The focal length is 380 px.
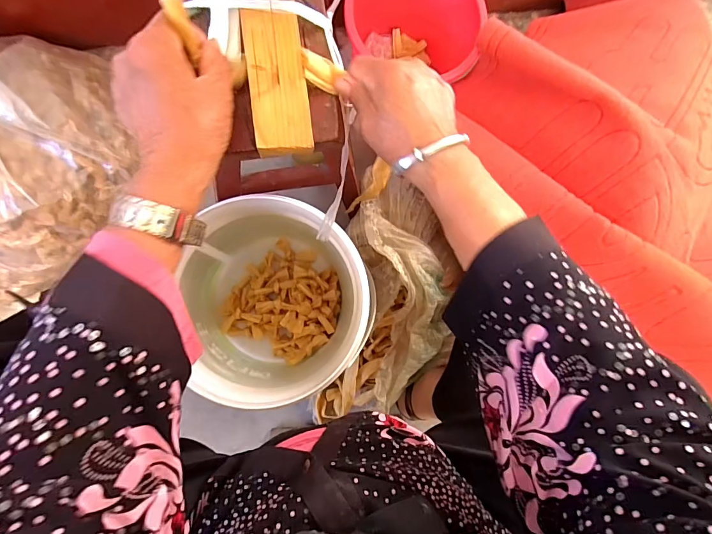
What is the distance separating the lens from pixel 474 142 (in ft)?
1.718

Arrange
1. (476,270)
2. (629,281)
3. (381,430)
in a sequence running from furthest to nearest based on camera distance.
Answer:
(629,281) > (381,430) > (476,270)

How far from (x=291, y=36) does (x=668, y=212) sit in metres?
0.495

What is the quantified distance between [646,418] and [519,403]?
66 millimetres

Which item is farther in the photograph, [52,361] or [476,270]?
[476,270]

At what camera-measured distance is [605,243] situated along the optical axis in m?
0.452

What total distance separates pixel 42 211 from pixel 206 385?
0.369m

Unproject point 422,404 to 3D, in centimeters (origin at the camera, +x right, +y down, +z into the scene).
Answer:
(11.0, 22.7, 63.4)

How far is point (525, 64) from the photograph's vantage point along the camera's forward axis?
0.533m

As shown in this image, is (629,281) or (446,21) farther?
(446,21)

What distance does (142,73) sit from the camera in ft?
0.771

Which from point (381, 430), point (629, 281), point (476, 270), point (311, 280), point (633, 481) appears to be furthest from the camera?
point (311, 280)

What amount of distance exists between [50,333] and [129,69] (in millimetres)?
162

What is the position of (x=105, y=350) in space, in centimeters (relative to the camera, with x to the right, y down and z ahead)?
(-13.5, 4.5, 20.7)

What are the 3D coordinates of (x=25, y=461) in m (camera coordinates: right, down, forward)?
(-0.158, 0.093, 0.182)

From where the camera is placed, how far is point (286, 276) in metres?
0.703

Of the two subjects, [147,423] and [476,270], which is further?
[476,270]

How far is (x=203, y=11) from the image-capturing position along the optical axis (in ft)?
1.032

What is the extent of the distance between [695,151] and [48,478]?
2.361 ft

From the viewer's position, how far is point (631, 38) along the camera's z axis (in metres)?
0.621

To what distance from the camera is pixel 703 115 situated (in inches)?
20.93

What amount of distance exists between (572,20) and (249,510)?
2.863ft

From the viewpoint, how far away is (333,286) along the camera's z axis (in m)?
0.697
